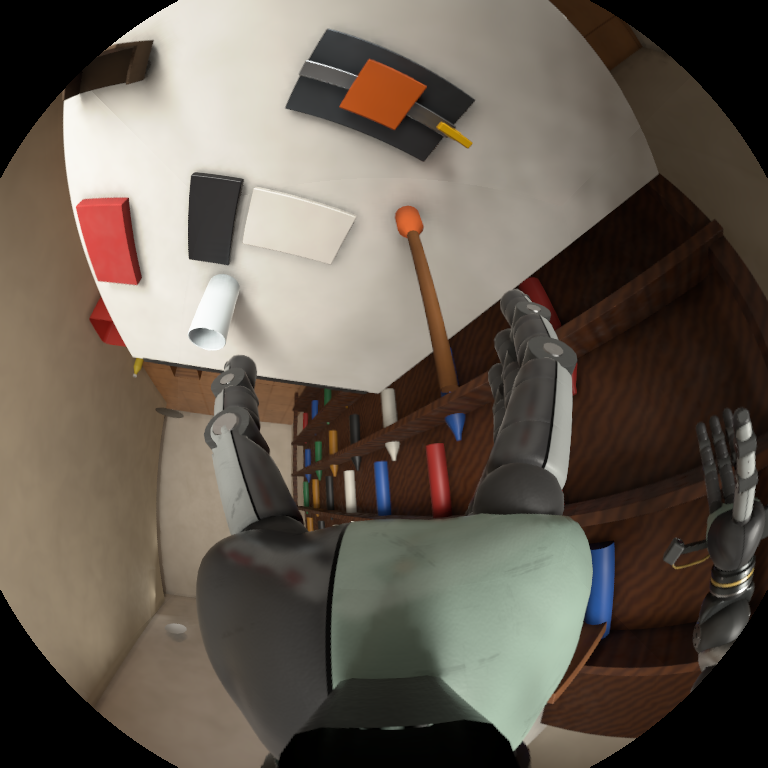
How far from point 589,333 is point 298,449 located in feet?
11.91

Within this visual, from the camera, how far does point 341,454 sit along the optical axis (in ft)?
4.42

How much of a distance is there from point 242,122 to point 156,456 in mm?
4006

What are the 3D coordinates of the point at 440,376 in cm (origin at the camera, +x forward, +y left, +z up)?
(21.4, -4.7, 0.6)

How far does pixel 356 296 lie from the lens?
1.565 ft

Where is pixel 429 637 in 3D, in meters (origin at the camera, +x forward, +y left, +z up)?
(0.019, -0.005, -0.028)

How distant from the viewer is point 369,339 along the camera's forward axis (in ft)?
2.02

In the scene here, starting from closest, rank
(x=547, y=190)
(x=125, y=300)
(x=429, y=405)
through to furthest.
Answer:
(x=547, y=190) < (x=125, y=300) < (x=429, y=405)

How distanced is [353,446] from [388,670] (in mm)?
1235

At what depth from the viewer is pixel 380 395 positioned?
1.34 metres

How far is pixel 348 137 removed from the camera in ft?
0.68

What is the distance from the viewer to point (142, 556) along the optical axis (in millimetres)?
1589

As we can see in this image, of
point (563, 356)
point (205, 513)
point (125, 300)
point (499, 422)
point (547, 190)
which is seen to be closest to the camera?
point (563, 356)

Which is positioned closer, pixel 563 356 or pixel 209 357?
pixel 563 356

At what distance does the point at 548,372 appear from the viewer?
6.1 centimetres

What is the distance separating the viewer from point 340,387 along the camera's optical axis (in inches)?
33.75

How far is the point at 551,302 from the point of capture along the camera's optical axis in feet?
1.89

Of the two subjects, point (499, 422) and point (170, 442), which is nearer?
point (499, 422)

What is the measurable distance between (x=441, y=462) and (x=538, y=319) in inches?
32.42

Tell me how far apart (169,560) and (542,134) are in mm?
4881

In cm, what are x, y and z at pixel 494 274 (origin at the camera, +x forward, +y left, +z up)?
(43.6, -20.8, 20.7)

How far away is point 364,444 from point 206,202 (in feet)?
3.42
